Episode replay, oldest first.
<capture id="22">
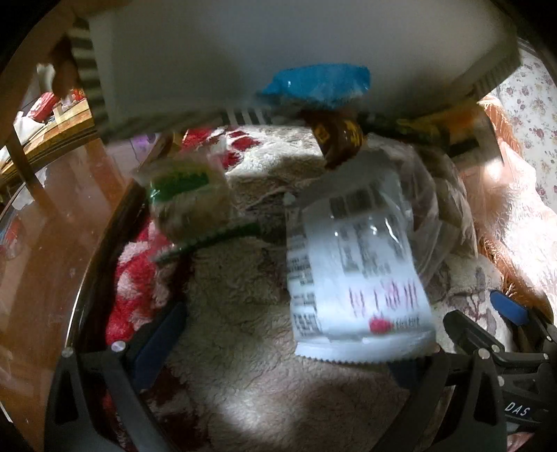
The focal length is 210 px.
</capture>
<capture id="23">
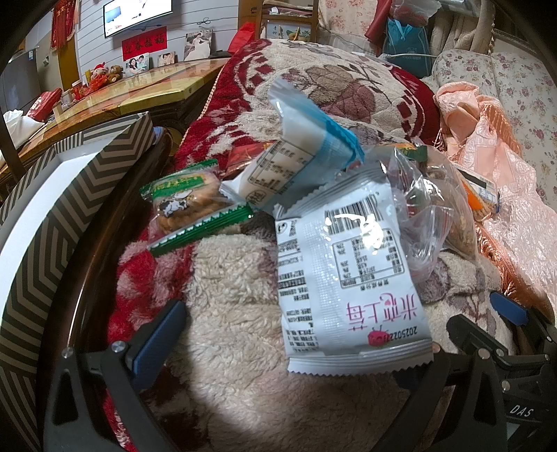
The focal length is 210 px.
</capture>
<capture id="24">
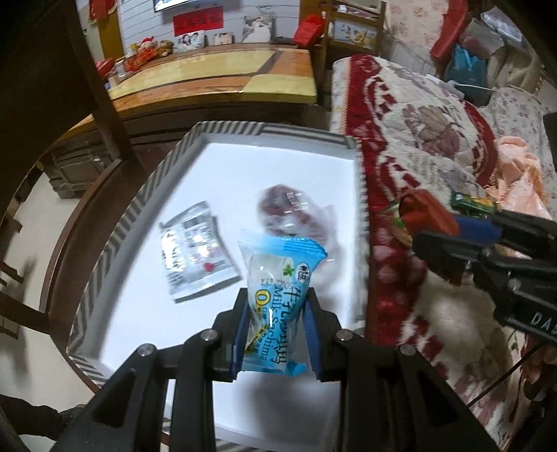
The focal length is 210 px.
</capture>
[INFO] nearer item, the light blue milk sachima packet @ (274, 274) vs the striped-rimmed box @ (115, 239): light blue milk sachima packet
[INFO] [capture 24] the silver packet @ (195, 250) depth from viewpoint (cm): 17
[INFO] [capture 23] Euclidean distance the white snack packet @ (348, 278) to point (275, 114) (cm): 26
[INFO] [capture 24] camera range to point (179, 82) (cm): 47
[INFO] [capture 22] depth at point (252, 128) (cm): 23
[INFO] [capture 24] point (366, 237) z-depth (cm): 16
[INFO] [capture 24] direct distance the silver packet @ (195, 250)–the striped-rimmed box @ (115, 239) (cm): 9
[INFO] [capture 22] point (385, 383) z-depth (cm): 8
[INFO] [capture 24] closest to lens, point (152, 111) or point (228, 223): point (228, 223)
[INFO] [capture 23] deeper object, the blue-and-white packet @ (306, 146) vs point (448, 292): point (448, 292)
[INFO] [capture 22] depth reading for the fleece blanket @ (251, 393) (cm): 8
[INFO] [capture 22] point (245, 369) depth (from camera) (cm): 9
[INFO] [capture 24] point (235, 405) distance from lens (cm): 12
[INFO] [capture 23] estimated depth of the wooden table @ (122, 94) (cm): 39
